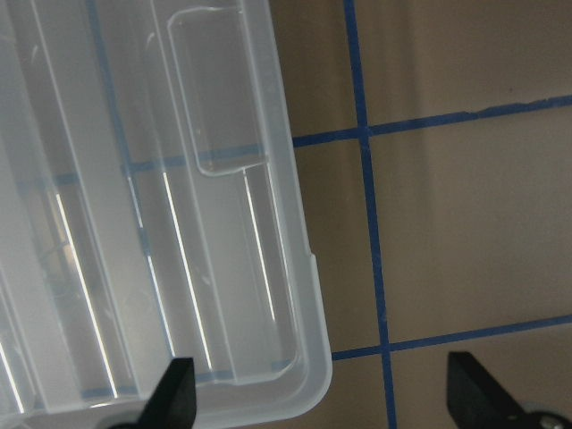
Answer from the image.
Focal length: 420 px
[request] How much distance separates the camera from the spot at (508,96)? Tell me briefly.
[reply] Somewhere near 40.6 cm.
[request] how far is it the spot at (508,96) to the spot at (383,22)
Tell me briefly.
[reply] Somewhere around 14.2 cm.
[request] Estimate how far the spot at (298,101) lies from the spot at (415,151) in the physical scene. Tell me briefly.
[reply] 12.7 cm or so.
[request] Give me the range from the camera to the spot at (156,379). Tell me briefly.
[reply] 41.2 cm, roughly.
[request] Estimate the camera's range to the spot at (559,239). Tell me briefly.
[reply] Around 43.8 cm.
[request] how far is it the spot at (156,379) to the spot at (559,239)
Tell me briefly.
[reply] Estimated: 44.1 cm.
